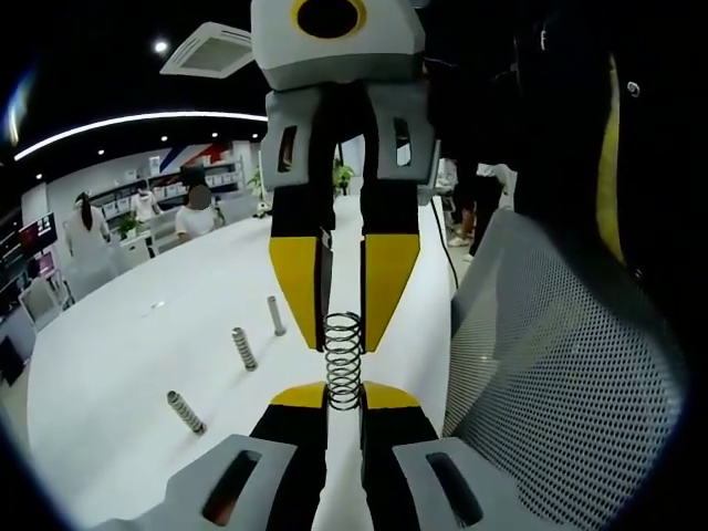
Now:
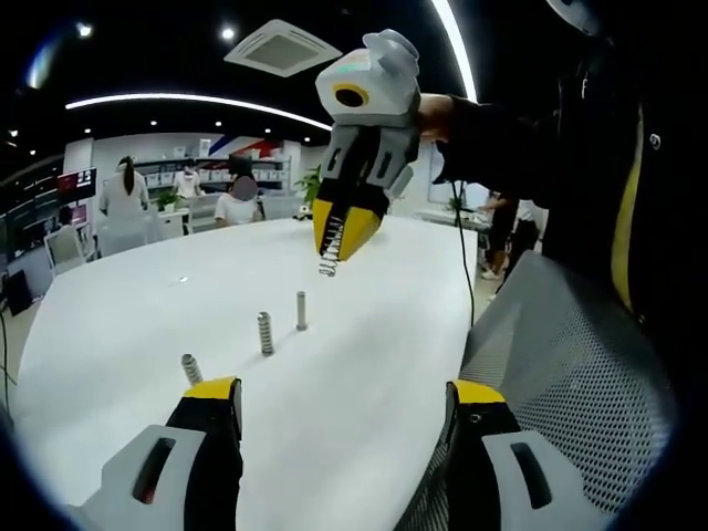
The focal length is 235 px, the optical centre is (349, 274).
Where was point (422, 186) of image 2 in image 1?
hidden
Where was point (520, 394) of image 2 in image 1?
[516, 363]
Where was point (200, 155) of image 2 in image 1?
[152, 174]
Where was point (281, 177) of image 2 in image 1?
[235, 178]
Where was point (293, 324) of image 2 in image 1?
[271, 331]
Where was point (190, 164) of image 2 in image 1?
[143, 185]
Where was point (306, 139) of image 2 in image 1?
[254, 136]
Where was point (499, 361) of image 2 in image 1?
[489, 329]
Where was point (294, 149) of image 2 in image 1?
[244, 148]
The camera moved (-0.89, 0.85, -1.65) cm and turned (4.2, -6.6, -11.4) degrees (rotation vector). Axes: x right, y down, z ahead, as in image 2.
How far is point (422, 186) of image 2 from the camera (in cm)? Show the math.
Match in image 1: hidden, so can't triangulate
Estimated depth ≈ 500.3 cm
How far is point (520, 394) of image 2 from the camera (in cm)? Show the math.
Match in image 1: (516, 363)
Lens distortion: too large to triangulate
Estimated depth ≈ 14.3 cm
